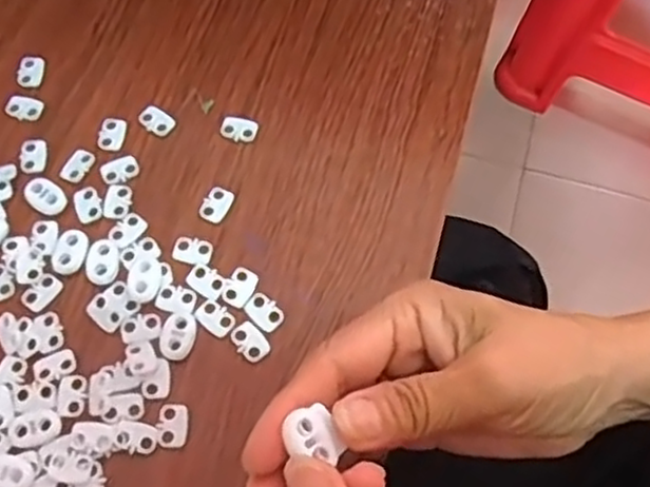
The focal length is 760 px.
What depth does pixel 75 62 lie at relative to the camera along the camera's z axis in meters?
0.417

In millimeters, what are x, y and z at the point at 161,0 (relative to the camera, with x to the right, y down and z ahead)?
(-95, -141, 438)

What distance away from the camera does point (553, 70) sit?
975mm

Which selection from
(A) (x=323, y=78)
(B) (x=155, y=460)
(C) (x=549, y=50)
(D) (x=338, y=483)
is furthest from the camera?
(C) (x=549, y=50)

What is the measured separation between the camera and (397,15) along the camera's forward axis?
438 mm

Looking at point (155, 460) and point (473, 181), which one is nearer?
point (155, 460)

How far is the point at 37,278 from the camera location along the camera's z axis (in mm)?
359

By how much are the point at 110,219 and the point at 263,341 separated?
9.9 cm

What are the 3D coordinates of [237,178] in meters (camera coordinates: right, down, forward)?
(-0.045, -0.033, 0.387)

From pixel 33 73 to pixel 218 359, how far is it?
0.193 m

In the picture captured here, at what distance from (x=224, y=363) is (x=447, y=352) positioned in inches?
4.56

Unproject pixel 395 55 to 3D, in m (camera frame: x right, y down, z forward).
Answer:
(0.039, -0.105, 0.424)

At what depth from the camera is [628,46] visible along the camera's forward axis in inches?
35.19

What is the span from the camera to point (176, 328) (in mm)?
347

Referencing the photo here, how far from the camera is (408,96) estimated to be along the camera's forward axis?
41.2cm

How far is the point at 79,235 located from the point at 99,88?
9.1cm

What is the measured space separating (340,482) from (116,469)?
0.419ft

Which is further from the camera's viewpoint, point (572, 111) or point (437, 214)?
point (572, 111)

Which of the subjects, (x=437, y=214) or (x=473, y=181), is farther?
(x=473, y=181)

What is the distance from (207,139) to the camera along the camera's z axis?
1.299ft

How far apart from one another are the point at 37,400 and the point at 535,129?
0.823 m

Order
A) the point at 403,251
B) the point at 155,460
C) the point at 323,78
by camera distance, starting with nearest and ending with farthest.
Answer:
the point at 155,460 → the point at 403,251 → the point at 323,78

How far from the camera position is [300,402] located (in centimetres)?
25.9
